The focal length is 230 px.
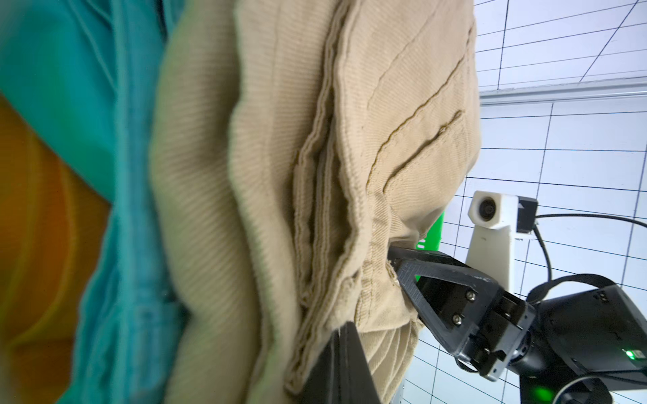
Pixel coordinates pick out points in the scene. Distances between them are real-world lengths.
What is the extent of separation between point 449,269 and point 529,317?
0.07 m

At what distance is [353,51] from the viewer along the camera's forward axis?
7.3 centimetres

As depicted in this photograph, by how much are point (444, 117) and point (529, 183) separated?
650 mm

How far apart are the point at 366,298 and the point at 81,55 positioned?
0.15 metres

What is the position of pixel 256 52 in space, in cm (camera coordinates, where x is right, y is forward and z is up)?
(-1.7, 5.5, 3.4)

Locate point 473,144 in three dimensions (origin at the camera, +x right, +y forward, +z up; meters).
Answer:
(0.125, 0.197, 0.047)

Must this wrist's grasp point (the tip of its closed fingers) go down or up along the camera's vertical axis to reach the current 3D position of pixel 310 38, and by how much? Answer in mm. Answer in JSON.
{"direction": "up", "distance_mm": 94}

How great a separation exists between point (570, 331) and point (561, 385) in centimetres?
4.1

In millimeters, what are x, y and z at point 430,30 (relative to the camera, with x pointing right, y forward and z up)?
(47, 106, 75)

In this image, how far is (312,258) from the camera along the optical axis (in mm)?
83

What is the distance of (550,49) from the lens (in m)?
0.46

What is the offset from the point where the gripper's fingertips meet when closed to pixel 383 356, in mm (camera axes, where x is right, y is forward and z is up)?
(40, 69, -55)

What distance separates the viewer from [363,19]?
0.07 m

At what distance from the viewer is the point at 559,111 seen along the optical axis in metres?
0.58

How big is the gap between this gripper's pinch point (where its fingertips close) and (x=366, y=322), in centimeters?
4.9

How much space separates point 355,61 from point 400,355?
20.6 cm

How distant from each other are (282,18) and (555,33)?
2.023 feet

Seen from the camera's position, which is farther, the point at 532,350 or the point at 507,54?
the point at 507,54

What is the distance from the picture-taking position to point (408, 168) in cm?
14.9

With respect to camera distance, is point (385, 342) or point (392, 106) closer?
point (392, 106)

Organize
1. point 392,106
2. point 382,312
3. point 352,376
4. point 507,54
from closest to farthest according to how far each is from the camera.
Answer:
point 352,376 → point 392,106 → point 382,312 → point 507,54

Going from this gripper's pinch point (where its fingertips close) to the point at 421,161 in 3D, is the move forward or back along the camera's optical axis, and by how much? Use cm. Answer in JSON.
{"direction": "forward", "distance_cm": 6.0}

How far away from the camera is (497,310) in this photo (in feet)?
0.62

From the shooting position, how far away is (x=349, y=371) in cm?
6.5

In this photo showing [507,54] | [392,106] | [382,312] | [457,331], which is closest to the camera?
[392,106]

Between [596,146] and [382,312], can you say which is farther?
[596,146]

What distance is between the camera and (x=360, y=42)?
7.5cm
